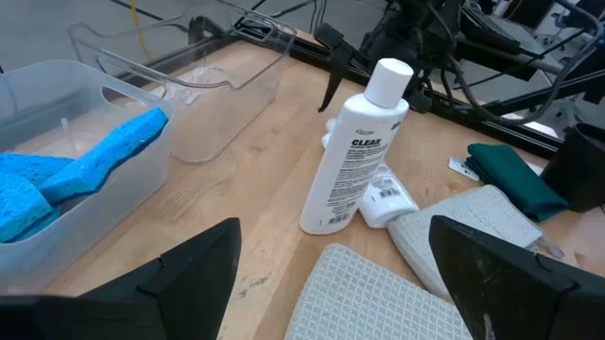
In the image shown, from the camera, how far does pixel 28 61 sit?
6.046 ft

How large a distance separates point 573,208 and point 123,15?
3.302 metres

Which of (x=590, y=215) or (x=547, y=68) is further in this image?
(x=547, y=68)

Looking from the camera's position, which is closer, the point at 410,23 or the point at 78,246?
the point at 78,246

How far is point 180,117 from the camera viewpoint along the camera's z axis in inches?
11.92

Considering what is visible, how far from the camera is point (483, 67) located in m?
0.924

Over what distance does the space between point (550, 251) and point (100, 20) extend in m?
3.183

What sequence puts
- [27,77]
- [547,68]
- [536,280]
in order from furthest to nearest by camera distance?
[547,68], [27,77], [536,280]

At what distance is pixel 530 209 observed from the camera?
1.354 feet

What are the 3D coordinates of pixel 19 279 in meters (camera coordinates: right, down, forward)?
(-0.187, 0.069, 0.199)

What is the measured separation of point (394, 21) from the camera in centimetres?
36.1

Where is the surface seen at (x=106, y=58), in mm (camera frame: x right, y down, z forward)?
(-188, -109, 287)

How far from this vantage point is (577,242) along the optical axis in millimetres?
415

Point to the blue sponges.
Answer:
(98, 164)

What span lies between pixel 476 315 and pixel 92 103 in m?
0.383

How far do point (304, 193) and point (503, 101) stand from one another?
0.449 meters

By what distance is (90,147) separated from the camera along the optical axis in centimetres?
32.8

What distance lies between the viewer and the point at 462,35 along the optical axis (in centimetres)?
89.9
